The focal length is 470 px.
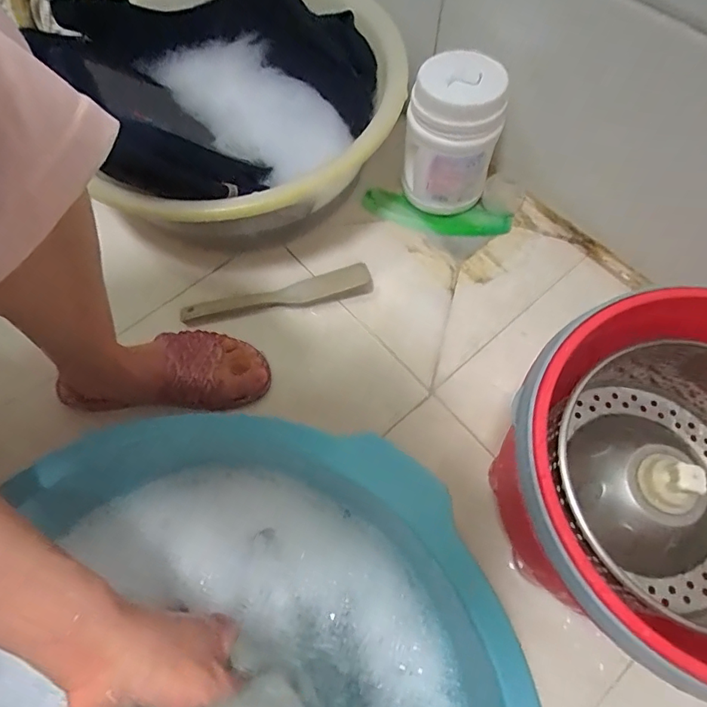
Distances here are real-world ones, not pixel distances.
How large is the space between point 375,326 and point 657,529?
0.336 m

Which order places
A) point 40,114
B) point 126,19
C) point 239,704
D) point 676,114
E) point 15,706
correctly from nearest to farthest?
1. point 40,114
2. point 239,704
3. point 15,706
4. point 676,114
5. point 126,19

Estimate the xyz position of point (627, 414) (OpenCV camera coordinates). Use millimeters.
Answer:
(240, 53, 407)

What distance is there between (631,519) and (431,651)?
176mm

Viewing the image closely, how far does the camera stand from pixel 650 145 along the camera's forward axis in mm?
537

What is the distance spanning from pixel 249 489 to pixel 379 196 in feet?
1.458

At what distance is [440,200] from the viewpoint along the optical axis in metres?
0.602

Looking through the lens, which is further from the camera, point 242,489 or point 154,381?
point 154,381

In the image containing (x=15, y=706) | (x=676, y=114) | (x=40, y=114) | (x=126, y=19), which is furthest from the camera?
(x=126, y=19)

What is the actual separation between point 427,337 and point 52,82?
42.4cm

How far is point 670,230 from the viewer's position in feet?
2.014

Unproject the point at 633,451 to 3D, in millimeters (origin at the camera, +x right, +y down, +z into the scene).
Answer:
(218, 76, 364)

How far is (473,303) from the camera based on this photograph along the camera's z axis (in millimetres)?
562

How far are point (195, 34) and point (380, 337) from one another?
1.650 ft

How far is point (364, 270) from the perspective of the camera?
0.575m

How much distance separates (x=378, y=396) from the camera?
21.31 inches

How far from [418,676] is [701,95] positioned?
21.17 inches

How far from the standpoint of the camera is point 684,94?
0.437m

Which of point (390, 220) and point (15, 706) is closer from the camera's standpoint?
point (15, 706)

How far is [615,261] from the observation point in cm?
57.5

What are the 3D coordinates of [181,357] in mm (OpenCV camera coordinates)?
(-184, 4, 499)

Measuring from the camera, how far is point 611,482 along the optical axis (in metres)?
0.360
